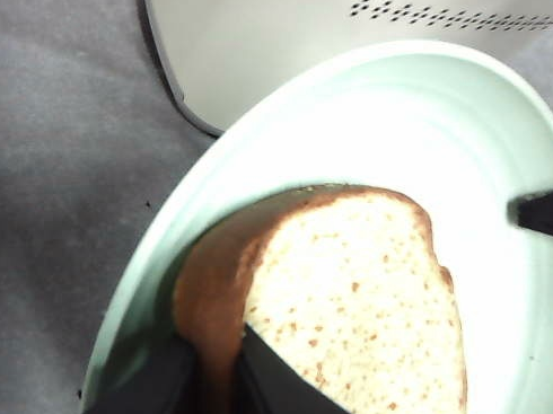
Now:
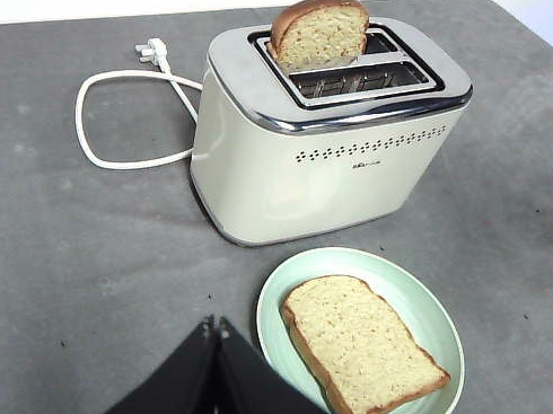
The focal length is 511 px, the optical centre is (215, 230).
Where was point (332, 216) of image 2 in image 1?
hidden
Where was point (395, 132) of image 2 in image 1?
[511, 4]
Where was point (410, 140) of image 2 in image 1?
[516, 23]
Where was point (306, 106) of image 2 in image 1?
out of view
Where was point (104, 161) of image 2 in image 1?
out of view
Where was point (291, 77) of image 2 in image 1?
out of view
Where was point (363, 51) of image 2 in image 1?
out of view
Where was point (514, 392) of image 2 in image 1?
hidden
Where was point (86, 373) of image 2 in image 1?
out of view
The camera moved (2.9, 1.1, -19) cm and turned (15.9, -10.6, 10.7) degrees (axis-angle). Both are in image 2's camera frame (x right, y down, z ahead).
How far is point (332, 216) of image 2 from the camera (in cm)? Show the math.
Match in image 1: hidden, so can't triangulate
Depth ≈ 54.0 cm
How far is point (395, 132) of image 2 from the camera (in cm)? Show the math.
Match in image 1: (511, 4)
Lens distortion: small
Without the rotation = (511, 4) rotated by (-15.9, 10.6, -10.7) degrees = (577, 82)
Disparity in x = 577 − 395 = 182 px
Pixels from centre = 577 − 215 = 362 px
Depth = (focal length × move right − pixels from centre × move ahead) / disparity = (511 × 2.9 − 362 × (-19)) / 182 = (1481.9 − (-6878)) / 182 = 8359.9 / 182 = 45.9 cm
